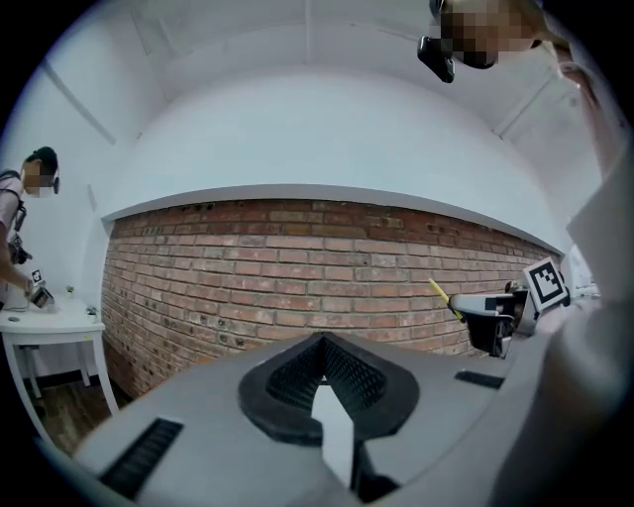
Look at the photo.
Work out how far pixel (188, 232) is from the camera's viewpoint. 603 mm
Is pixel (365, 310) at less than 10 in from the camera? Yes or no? no
